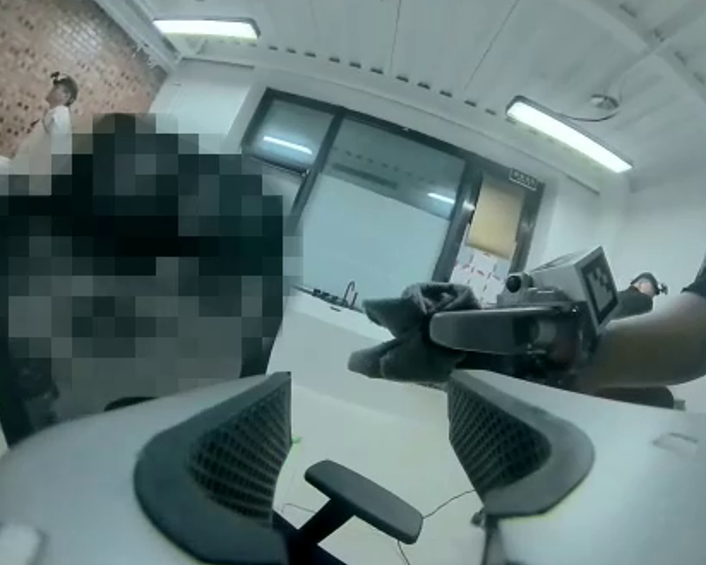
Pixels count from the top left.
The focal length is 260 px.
- camera to the spot at pixel (573, 161) distance pls
Answer in feet. Round it. Just the number.
= 7
- Depth to the spot at pixel (561, 84), please. Answer in feet. Round it. Just the number.
= 4
- Need the closer of the spot at pixel (312, 199) and the spot at pixel (441, 408) to the camera.
= spot at pixel (441, 408)
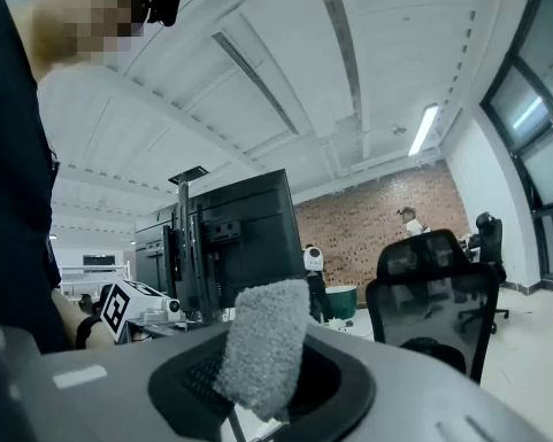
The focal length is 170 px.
- camera to the spot at pixel (368, 152) distance pls
Answer in feet. Round it. Just the number.
= 9
- Depth to the spot at pixel (166, 109), please. Answer in feet. Round it. Just the number.
= 5
- Need the closer of the spot at pixel (317, 217) and the spot at pixel (121, 159) to the camera.
= spot at pixel (121, 159)
